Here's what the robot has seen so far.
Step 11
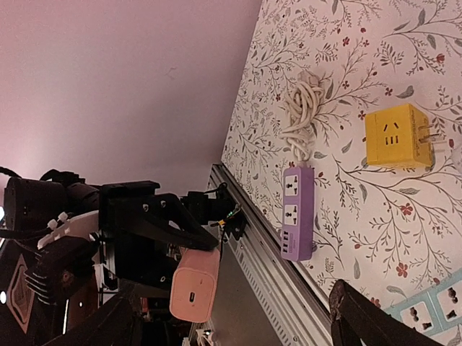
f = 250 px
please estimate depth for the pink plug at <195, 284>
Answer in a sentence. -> In camera coordinates, the pink plug at <195, 284> has a depth of 14.1 cm.
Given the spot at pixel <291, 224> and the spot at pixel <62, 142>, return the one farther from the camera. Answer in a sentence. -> When the spot at pixel <291, 224> and the spot at pixel <62, 142> are compared by camera distance, the farther is the spot at pixel <62, 142>.
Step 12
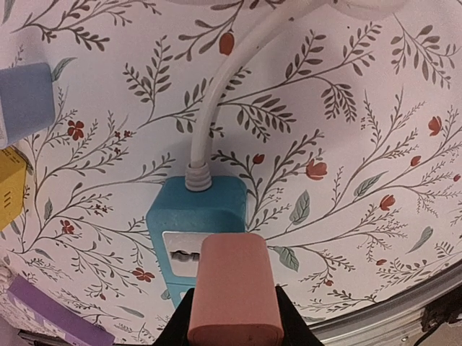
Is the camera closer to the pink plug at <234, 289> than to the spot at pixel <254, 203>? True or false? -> True
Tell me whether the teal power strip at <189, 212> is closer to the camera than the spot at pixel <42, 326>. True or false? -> True
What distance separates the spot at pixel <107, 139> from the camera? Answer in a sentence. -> The estimated depth of the spot at pixel <107, 139> from the camera is 13.0 cm.
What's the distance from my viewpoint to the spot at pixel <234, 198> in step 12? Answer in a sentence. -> The image puts the spot at pixel <234, 198> in step 12 at a depth of 11.7 cm.
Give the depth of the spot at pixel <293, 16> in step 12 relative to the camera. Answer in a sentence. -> From where the picture was taken, the spot at pixel <293, 16> in step 12 is about 9.6 cm away.
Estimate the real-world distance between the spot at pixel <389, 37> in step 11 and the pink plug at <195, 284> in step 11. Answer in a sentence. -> As the crow flies, the spot at pixel <389, 37> in step 11 to the pink plug at <195, 284> in step 11 is 37.3 cm.
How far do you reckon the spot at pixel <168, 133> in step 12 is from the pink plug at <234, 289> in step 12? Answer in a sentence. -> A straight line from the spot at pixel <168, 133> in step 12 to the pink plug at <234, 289> in step 12 would be 8.7 cm long.
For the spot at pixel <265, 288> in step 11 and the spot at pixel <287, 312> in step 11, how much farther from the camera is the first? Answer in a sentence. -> Depth-wise, the spot at pixel <265, 288> in step 11 exceeds the spot at pixel <287, 312> in step 11 by 7.9 cm.
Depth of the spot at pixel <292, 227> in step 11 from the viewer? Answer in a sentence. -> From the lens, the spot at pixel <292, 227> in step 11 is about 39.5 cm away.
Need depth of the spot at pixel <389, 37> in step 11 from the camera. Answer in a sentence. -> The spot at pixel <389, 37> in step 11 sits 25.9 cm from the camera.
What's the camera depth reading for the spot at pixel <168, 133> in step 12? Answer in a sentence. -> The spot at pixel <168, 133> in step 12 lies at roughly 12.6 cm from the camera.
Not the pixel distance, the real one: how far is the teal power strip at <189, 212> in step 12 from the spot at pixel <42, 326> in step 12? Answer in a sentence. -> Going straight from the teal power strip at <189, 212> in step 12 to the spot at pixel <42, 326> in step 12 covers 32.9 cm.
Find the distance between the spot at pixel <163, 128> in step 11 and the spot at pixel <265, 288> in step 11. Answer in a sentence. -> The direct distance between the spot at pixel <163, 128> in step 11 and the spot at pixel <265, 288> in step 11 works out to 55.0 cm.
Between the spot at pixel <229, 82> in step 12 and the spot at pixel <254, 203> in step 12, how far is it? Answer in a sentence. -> From the spot at pixel <254, 203> in step 12 to the spot at pixel <229, 82> in step 12 it is 6.8 cm.
